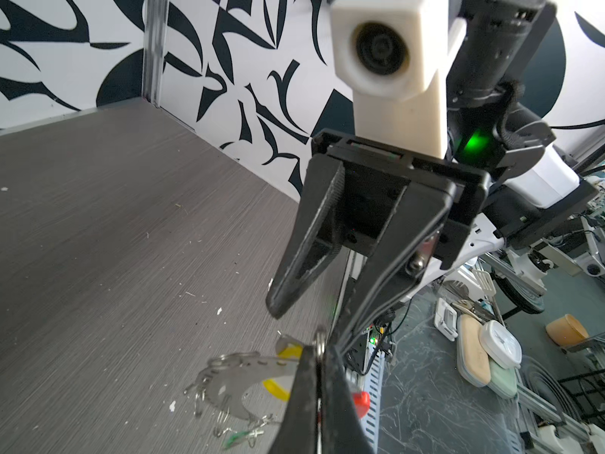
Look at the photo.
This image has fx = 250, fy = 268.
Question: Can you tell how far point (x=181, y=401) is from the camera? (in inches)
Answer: 14.4

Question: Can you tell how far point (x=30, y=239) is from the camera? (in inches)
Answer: 16.2

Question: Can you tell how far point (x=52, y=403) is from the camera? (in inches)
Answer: 12.6

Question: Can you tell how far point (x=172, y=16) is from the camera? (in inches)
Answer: 25.7

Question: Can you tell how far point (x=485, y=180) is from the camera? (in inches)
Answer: 4.6

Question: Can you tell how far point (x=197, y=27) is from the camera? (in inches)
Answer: 25.4

